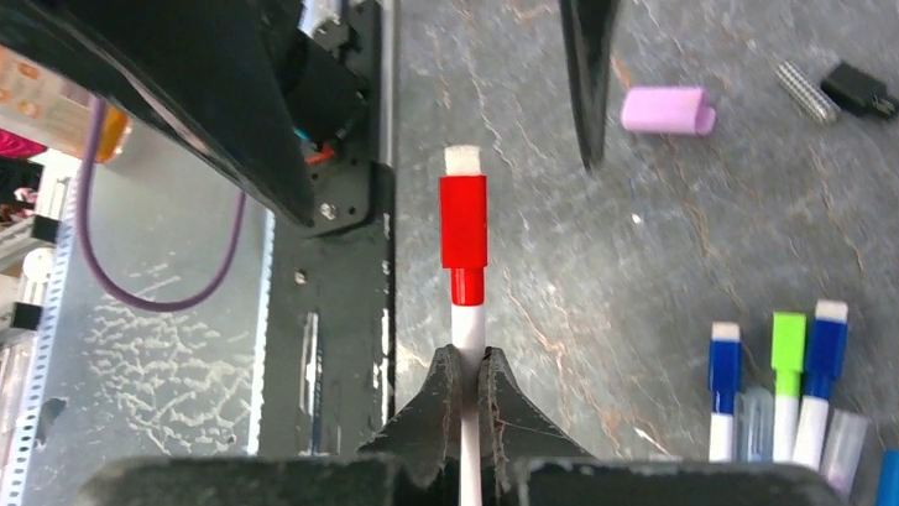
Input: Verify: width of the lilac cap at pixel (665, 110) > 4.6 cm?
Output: nope
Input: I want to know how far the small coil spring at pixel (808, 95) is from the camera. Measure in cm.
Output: roughly 25.1 cm
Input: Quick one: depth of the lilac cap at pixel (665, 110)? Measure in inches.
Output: roughly 10.7 in
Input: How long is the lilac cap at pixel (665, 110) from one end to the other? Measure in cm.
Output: roughly 4.6 cm
